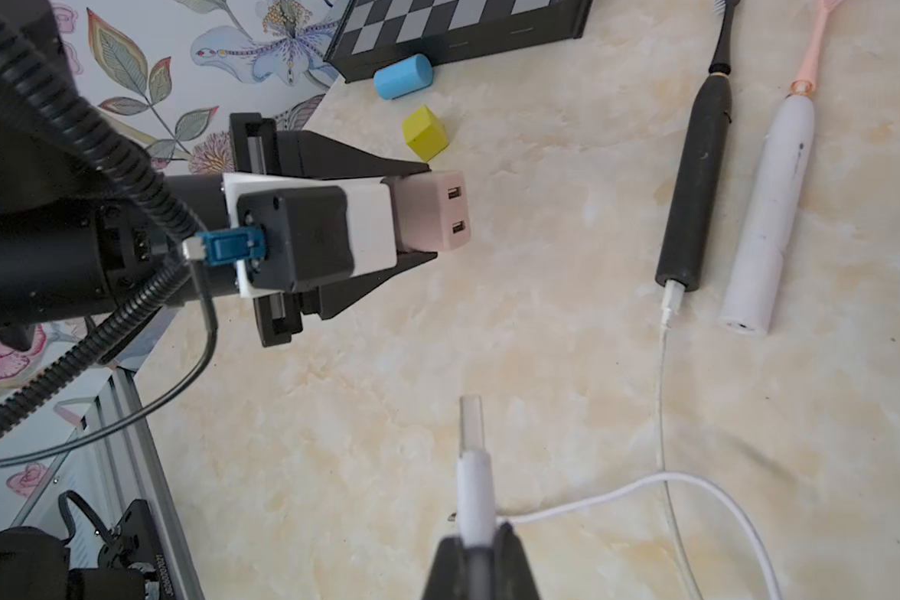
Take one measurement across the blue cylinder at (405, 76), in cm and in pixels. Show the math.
Real size ~ 6.5 cm
Edge pixels: (375, 88), (431, 67)
Size in the image = sqrt((431 - 375)**2 + (88 - 67)**2) = 60 px
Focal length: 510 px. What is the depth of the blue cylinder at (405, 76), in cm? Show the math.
Depth = focal length * real size / size in the image = 510 * 6.5 / 60 = 55.2 cm
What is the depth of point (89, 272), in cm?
20.1
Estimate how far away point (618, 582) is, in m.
0.27
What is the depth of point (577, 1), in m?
0.44
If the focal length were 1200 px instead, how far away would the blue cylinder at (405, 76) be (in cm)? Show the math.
Depth = focal length * real size / size in the image = 1200 * 6.5 / 60 = 130.0 cm
